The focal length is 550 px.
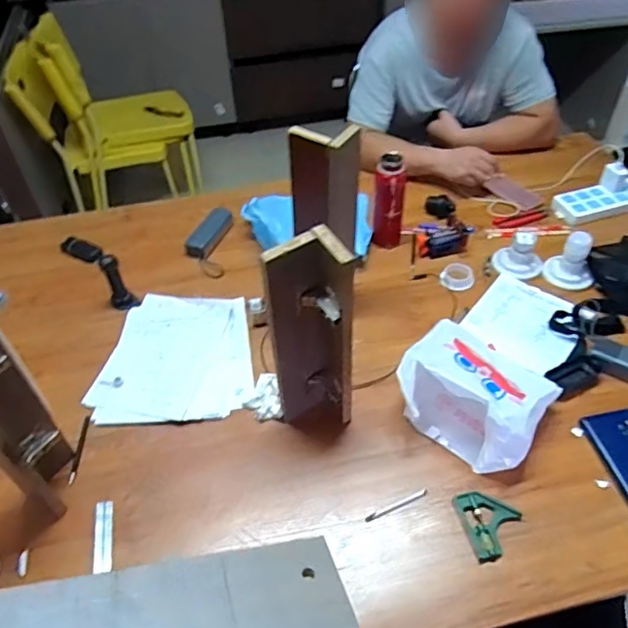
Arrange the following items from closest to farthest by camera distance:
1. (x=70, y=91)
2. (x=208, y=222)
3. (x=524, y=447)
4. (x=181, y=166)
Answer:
(x=524, y=447) < (x=208, y=222) < (x=70, y=91) < (x=181, y=166)

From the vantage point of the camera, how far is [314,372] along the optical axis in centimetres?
95.3

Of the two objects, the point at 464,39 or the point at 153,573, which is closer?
the point at 153,573

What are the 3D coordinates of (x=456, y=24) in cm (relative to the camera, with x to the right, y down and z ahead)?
(35.6, -72.2, 140.4)

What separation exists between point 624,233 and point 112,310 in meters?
1.188

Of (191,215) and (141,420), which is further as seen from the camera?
(191,215)

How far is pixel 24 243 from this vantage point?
52.27 inches

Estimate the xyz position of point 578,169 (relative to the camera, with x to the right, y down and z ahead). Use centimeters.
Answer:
(69.4, -37.9, 146.5)

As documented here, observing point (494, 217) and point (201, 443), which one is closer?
point (201, 443)

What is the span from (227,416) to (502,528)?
0.500 meters

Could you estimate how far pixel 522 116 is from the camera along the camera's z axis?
1553 millimetres

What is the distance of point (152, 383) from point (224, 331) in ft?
0.581

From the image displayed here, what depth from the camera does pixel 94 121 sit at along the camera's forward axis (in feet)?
7.215

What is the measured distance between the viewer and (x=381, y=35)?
1.493 metres

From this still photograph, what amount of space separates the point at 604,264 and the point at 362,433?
68.9 cm

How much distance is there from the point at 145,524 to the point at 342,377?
0.393m

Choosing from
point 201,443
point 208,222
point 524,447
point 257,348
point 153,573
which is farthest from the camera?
point 208,222

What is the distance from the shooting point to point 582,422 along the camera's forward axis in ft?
3.196

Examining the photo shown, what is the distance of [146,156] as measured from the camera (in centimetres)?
227.5

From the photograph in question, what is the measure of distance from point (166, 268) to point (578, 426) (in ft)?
3.102

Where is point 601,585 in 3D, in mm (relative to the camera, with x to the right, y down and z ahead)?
(417, 394, 792)

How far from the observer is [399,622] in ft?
2.521

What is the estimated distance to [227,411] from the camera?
1020 mm
